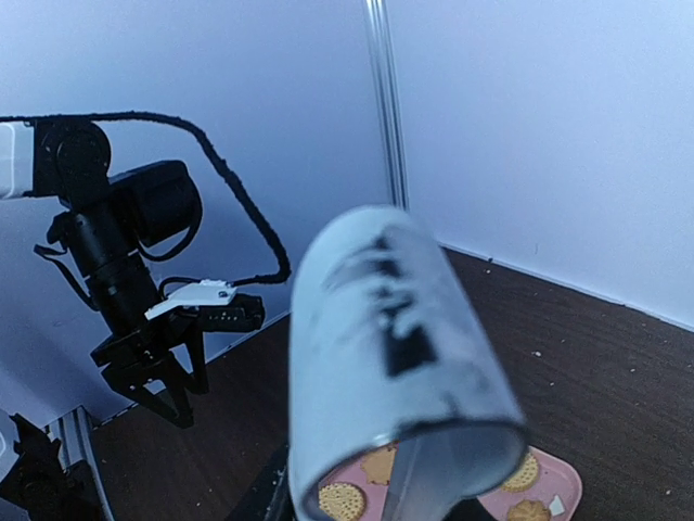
- Work out how far the surface at (445, 180) is from the surface at (586, 216).
A: 79.2cm
B: 28.0cm
C: 47.1cm
- B
- Please verify whether the lens is less than 20cm from the surface at (586, 216).
A: No
B: Yes
- A
- What's the camera depth reading for the surface at (519, 156)?
A: 97.6cm
B: 55.0cm
C: 31.0cm
- B
- Estimate how far the surface at (568, 408) lies from the surface at (519, 156) in the physical scene.
A: 39.6cm
B: 69.1cm
- A
